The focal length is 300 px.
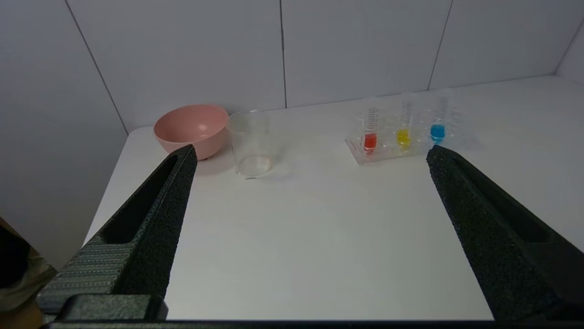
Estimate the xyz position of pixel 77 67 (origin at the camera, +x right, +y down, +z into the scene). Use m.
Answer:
(-0.443, -0.198, 0.611)

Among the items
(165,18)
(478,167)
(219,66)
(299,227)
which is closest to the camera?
(299,227)

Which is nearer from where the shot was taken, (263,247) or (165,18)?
(263,247)

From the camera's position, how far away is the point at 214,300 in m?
0.39

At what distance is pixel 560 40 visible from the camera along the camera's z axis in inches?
29.91

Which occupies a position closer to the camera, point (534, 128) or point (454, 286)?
point (454, 286)

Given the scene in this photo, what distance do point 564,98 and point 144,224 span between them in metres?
0.94

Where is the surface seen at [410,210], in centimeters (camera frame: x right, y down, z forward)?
(19.8, 7.9, 48.0)

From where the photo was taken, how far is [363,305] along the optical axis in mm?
372

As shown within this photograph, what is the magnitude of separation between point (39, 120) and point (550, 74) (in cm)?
132.5

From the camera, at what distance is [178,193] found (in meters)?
0.10

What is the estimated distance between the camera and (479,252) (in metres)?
0.09

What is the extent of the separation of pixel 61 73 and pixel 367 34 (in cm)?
66.8

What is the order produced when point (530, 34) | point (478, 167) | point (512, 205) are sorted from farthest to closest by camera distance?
point (530, 34)
point (478, 167)
point (512, 205)

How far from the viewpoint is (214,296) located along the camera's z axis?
1.284 feet

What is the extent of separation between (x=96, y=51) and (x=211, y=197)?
15.45 inches

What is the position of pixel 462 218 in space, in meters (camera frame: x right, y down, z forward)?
(0.056, 0.018, 0.095)

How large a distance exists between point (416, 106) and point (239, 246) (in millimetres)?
530

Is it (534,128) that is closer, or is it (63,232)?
(534,128)

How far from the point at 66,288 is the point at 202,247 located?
41.0 cm

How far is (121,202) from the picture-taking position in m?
0.53

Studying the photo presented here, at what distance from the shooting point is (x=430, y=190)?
0.51 meters

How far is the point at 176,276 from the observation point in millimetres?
414
